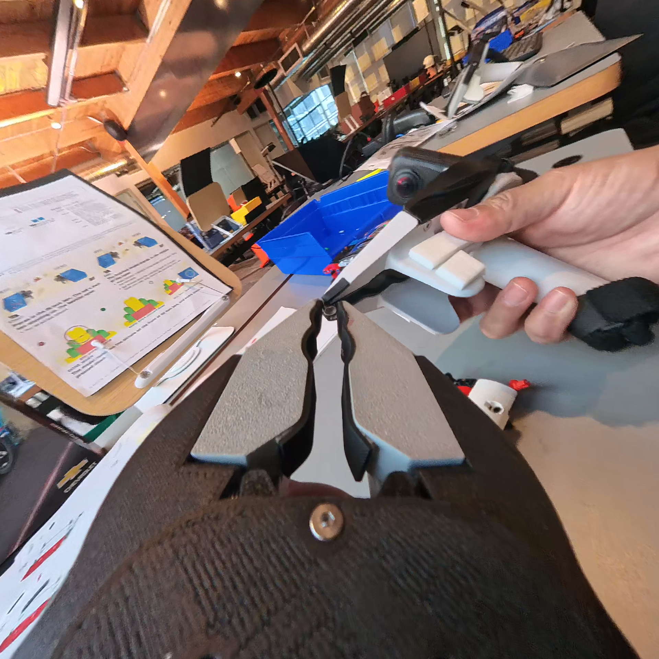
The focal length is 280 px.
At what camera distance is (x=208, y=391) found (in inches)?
3.20

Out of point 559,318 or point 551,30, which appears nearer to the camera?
point 559,318

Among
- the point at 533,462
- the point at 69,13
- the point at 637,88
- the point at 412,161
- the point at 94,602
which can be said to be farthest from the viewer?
the point at 69,13

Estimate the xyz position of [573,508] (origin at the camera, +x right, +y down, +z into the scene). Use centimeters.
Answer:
(12.4, 9.1, 14.0)

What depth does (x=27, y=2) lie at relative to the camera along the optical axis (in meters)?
2.943

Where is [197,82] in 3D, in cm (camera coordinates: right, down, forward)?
(-202.3, -378.2, 422.8)

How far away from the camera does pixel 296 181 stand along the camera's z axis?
3.743 m

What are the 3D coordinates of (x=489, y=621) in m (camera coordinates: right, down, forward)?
(0.023, 0.042, 0.040)

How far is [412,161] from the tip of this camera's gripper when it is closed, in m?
0.154

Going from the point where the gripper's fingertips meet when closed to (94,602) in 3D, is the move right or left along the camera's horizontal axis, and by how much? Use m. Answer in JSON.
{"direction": "left", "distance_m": 0.035}

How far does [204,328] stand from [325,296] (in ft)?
1.356

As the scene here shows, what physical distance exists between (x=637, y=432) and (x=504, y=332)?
0.268 ft

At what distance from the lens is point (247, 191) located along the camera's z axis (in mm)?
4280

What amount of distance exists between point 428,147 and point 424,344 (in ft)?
1.745

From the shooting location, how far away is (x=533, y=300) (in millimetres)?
154

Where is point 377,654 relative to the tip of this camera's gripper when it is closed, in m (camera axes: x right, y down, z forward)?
(0.007, 0.058, -0.115)

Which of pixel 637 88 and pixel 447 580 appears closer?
pixel 447 580

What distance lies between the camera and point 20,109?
3.840m

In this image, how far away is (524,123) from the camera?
0.459 m

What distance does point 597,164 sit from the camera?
0.450 ft

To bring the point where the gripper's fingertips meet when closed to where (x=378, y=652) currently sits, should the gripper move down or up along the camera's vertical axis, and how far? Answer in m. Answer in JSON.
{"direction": "down", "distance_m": 0.058}

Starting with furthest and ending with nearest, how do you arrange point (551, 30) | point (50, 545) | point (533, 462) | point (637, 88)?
point (551, 30) → point (637, 88) → point (50, 545) → point (533, 462)

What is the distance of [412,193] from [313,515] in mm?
253

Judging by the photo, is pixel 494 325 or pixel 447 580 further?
pixel 494 325

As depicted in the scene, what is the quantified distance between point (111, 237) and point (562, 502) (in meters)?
0.688

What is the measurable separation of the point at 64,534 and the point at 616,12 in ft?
5.460

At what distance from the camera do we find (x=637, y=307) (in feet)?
0.424
